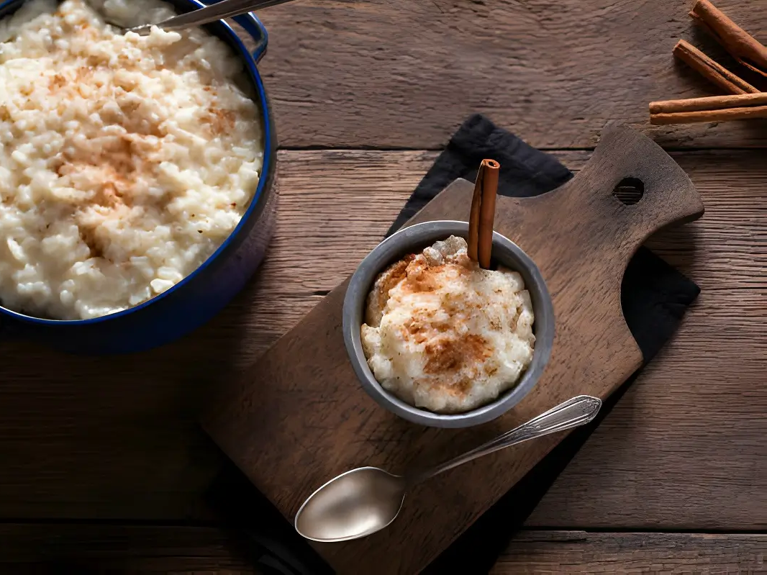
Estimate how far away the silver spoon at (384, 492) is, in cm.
93.2
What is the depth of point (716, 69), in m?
1.012
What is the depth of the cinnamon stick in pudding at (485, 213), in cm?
89.8
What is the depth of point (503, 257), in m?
0.911
